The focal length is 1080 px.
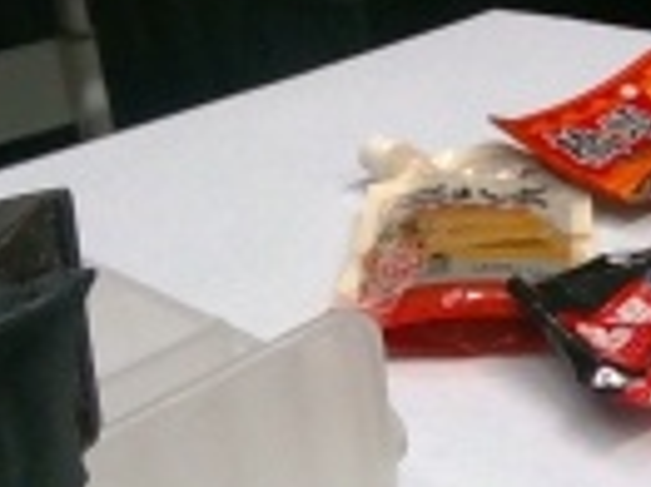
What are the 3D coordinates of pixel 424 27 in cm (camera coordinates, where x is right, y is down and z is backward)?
(16.1, -34.2, -169.5)

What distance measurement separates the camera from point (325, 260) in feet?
1.40

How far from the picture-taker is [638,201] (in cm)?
43.2

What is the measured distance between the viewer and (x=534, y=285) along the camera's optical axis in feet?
1.10

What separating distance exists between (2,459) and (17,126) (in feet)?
6.49

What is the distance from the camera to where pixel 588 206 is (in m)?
0.42

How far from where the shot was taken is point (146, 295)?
0.967ft

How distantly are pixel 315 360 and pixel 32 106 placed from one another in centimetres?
187.9

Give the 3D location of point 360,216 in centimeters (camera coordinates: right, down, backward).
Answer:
(1.6, -1.1, -44.7)

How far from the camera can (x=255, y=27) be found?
106.38 inches

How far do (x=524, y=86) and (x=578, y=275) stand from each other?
0.954ft

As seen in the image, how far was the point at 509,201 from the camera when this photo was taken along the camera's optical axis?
1.370 feet

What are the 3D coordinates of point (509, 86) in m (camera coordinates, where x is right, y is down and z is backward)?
(0.107, -0.091, -0.615)

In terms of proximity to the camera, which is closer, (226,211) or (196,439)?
(196,439)

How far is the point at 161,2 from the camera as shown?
2.54 metres

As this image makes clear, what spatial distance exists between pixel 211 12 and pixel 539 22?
1.96m

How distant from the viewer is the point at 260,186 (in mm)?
508

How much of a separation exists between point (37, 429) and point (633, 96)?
45.3cm

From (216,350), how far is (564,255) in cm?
17.3
